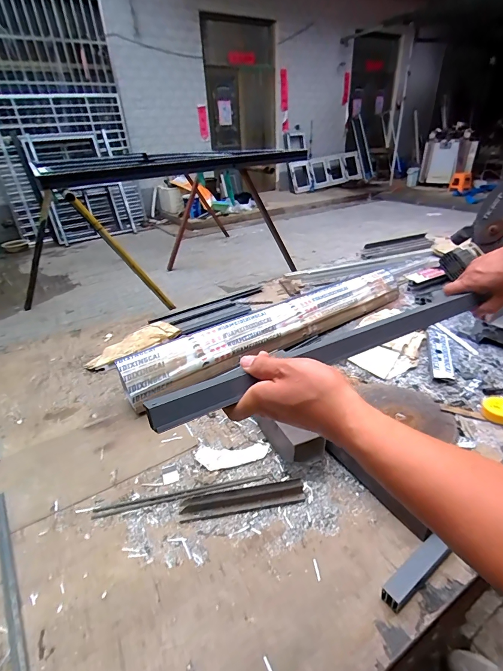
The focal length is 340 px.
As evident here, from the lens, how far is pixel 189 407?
34.3cm

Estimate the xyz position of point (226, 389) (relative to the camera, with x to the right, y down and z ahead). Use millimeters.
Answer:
(-27, 58, 361)

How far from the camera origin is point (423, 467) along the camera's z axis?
0.878 feet

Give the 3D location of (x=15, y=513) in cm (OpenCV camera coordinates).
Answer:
(-43.8, 33.0, 62.5)

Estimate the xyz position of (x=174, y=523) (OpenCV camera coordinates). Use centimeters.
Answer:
(-13.9, 34.1, 60.7)

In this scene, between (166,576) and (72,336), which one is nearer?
(166,576)

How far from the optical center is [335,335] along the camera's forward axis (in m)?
1.126

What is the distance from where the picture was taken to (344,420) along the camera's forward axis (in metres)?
0.303

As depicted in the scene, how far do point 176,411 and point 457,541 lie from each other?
0.825 ft

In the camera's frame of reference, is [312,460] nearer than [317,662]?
No

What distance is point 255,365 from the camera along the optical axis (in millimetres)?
369

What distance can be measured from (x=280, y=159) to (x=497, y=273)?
231.4cm

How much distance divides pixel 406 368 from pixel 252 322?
0.470m

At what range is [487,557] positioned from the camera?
226 mm

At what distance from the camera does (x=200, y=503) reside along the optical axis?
0.621 metres

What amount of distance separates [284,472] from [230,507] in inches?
5.03

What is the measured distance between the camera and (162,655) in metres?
0.446

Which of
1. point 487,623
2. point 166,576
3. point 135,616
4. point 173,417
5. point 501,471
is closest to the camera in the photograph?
point 501,471

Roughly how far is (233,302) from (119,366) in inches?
23.15

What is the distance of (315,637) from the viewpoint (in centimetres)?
44.8

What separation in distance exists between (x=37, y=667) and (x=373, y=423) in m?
0.546

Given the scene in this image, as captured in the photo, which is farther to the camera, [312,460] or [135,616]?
[312,460]

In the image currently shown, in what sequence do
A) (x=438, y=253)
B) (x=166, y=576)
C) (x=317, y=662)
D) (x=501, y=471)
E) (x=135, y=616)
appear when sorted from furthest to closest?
1. (x=438, y=253)
2. (x=166, y=576)
3. (x=135, y=616)
4. (x=317, y=662)
5. (x=501, y=471)
